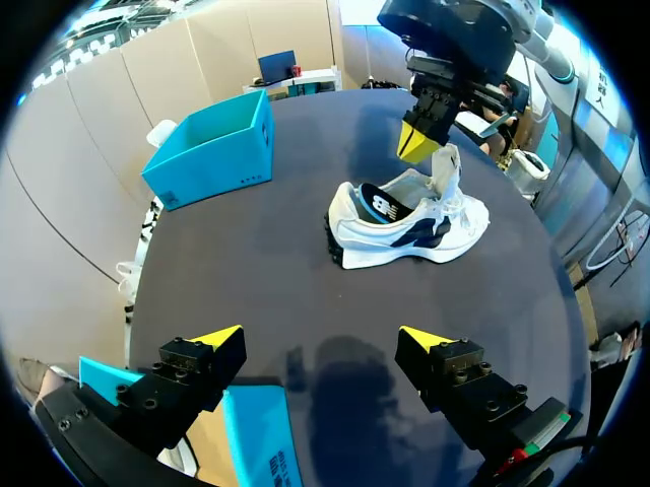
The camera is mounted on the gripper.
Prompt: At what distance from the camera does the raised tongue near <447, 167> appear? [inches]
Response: That's 9.0 inches.

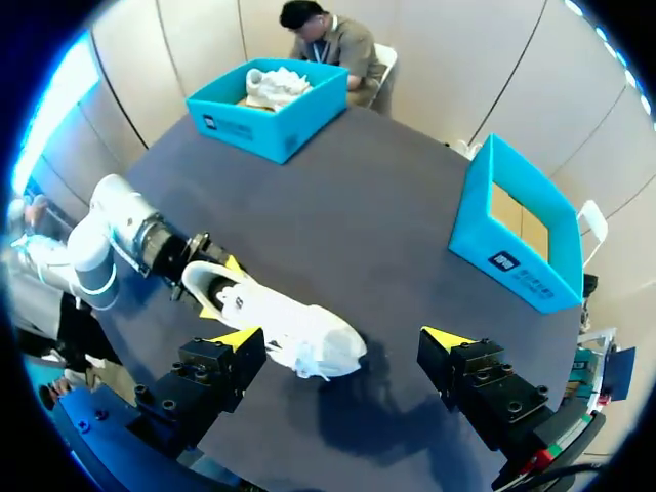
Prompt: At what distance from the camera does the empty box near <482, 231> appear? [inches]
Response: That's 12.4 inches.

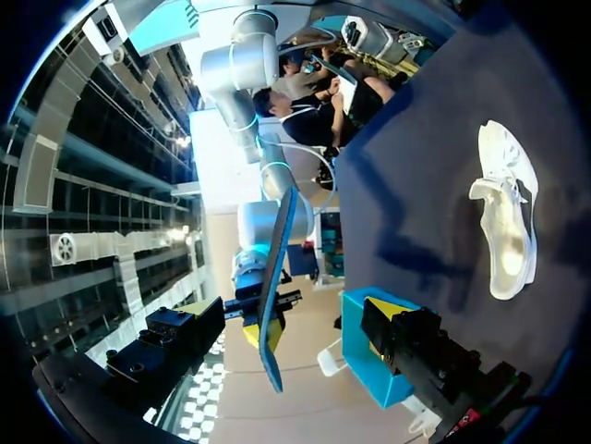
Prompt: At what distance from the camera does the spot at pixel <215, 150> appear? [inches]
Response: That's 64.9 inches.

